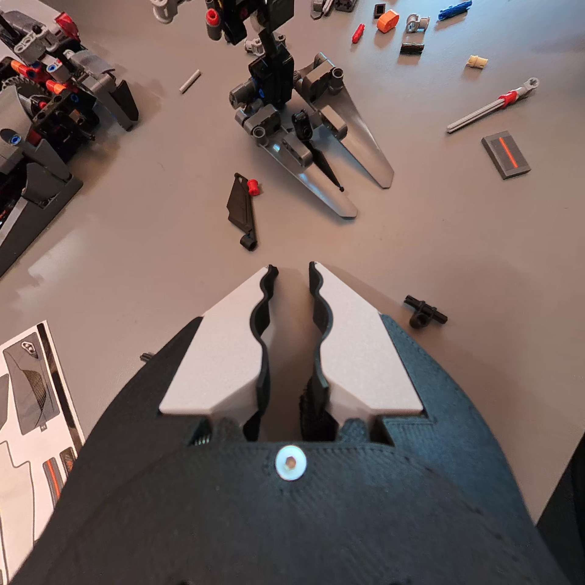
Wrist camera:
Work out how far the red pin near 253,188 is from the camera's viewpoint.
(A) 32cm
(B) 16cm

(B) 16cm

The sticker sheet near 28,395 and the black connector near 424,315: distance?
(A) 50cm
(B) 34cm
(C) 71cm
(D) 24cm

(D) 24cm

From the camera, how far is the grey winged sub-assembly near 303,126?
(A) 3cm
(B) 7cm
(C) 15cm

(C) 15cm

